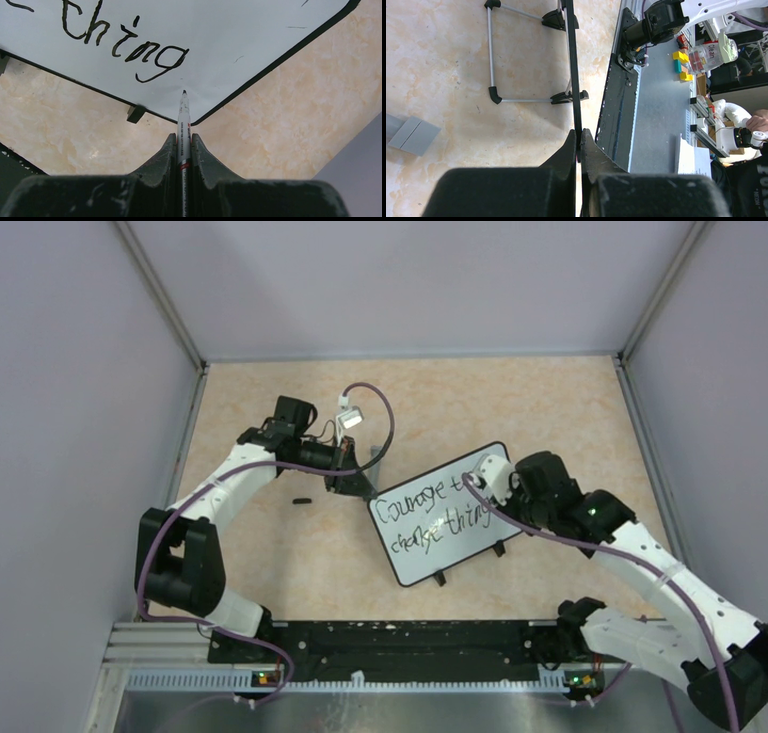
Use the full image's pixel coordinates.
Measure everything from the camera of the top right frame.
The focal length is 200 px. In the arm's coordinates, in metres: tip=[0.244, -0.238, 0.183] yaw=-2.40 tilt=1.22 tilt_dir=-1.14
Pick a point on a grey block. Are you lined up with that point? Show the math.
Grey block: pixel (413, 135)
Where the gripper would land if lowered vertically: (502, 144)
Gap right in the image ≈ -0.100 m
Gap up in the image ≈ 0.002 m
Image right, in the arm's axes = (cos(yaw), sin(yaw)) = (cos(-2.40), sin(-2.40)) = (-0.737, -0.675)
Image up, in the arm's axes = (-sin(yaw), cos(yaw)) = (0.675, -0.737)
Move = gap right × image right + gap up × image up = -0.100 × (-0.737, -0.675) + 0.002 × (0.675, -0.737) = (0.075, 0.066) m
Goal = tip + move = (0.244, -0.238) + (0.075, 0.066) = (0.319, -0.172) m
Length of the move = √(0.075² + 0.066²) = 0.100 m
Lined up (within 0.02 m)? 0.100 ≥ 0.02, so no
